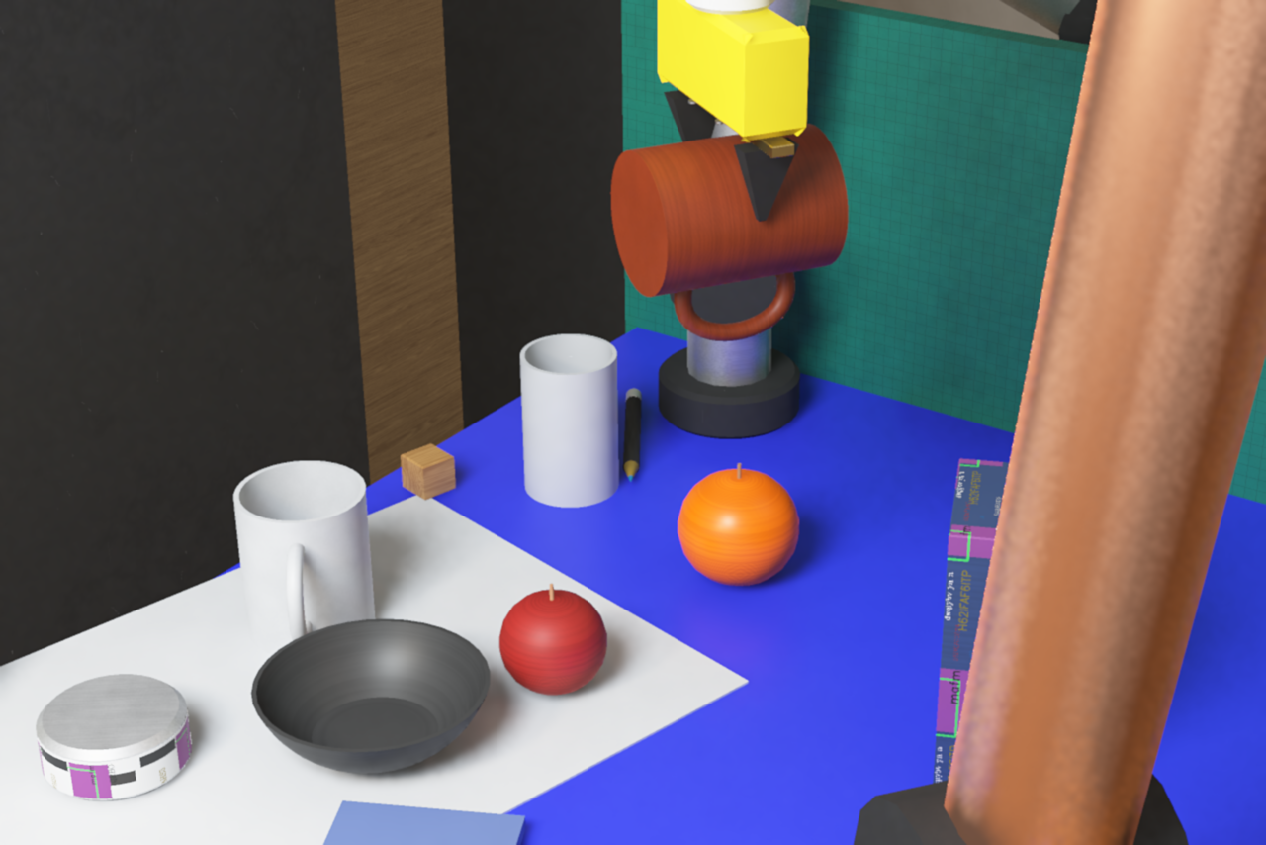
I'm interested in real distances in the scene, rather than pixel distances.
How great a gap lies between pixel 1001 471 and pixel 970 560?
80mm

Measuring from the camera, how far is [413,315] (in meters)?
3.923

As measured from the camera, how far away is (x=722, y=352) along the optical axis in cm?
160.0

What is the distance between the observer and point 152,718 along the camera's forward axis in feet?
4.032

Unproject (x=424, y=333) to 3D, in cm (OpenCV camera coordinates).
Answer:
(-37.1, -15.8, 384.9)

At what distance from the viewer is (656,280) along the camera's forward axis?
3.708ft

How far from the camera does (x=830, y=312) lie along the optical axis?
1672 millimetres

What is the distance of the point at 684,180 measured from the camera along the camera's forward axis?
1.111 metres

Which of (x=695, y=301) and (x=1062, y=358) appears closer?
(x=1062, y=358)

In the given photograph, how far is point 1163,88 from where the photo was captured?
66.3 centimetres

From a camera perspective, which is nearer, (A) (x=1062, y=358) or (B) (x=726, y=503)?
(A) (x=1062, y=358)

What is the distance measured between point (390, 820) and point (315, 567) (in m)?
0.196

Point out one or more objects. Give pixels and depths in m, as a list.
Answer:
- bowl (371, 694): 1.301 m
- mug (570, 420): 1.489 m

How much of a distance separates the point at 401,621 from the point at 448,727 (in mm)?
118

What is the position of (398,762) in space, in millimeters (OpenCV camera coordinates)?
(-131, 190, 1207)

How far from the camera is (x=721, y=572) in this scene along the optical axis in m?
1.394

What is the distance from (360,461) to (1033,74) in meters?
0.840

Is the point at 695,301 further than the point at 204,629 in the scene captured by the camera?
Yes
